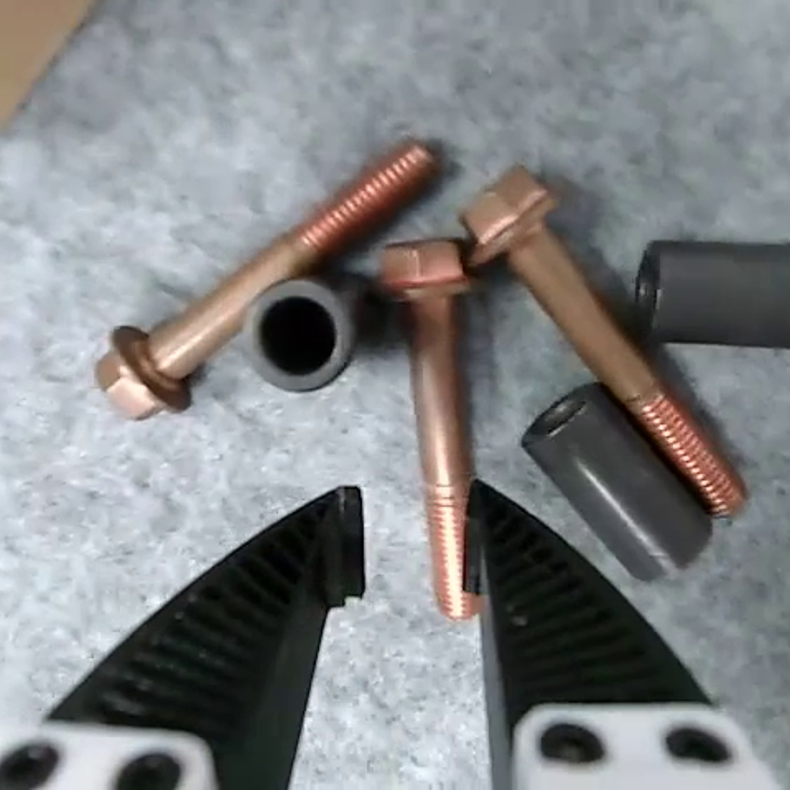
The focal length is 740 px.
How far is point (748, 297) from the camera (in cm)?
13.2
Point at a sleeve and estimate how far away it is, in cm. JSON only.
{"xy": [300, 334], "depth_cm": 14.1}
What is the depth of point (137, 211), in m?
0.154
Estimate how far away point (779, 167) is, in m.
0.137
